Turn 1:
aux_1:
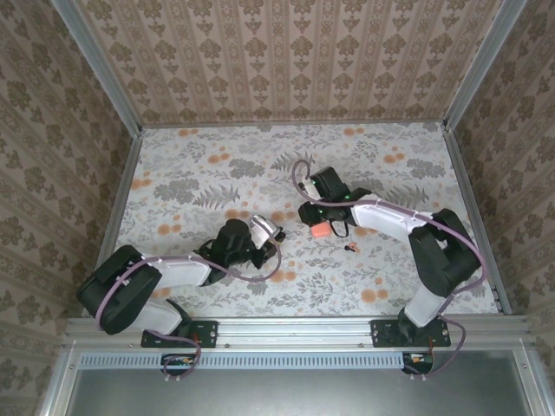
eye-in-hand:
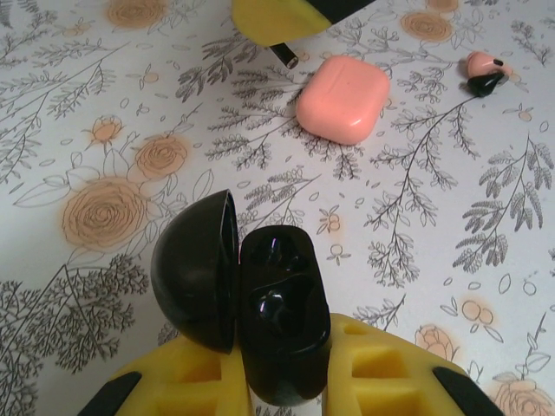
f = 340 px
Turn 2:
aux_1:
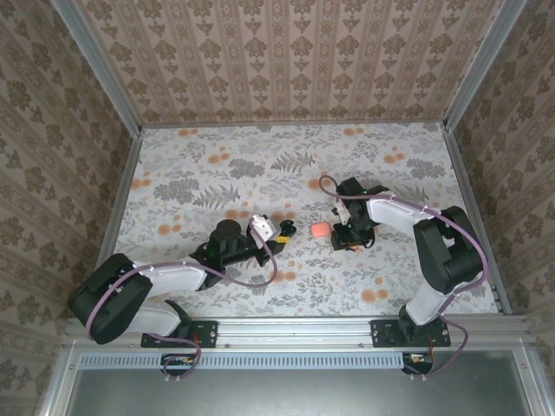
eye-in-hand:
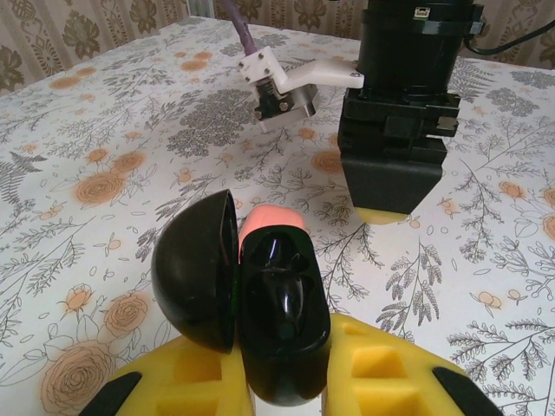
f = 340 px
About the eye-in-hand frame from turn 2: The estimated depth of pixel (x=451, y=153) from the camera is thirteen inches.
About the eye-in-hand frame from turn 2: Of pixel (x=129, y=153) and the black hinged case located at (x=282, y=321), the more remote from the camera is pixel (x=129, y=153).
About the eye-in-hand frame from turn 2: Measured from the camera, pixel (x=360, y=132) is eight inches away.
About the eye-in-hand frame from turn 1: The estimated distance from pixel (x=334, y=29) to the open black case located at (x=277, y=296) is nine inches.
